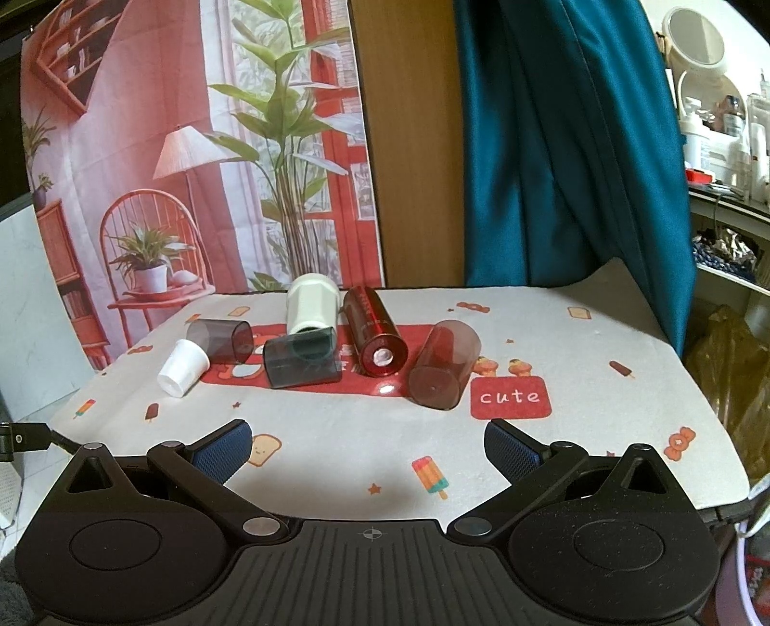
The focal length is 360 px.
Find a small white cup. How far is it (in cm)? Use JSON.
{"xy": [184, 366], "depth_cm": 45.7}
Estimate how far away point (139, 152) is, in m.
0.765
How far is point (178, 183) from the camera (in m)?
0.822
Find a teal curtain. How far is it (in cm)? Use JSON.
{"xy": [568, 145], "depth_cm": 42.2}
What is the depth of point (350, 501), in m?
0.301
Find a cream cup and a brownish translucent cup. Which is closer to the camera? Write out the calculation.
Cream cup: pixel (310, 303), depth ≈ 51.2 cm
Brownish translucent cup: pixel (445, 363), depth ≈ 37.1 cm
Depths: 37.1 < 51.2
Closer: brownish translucent cup
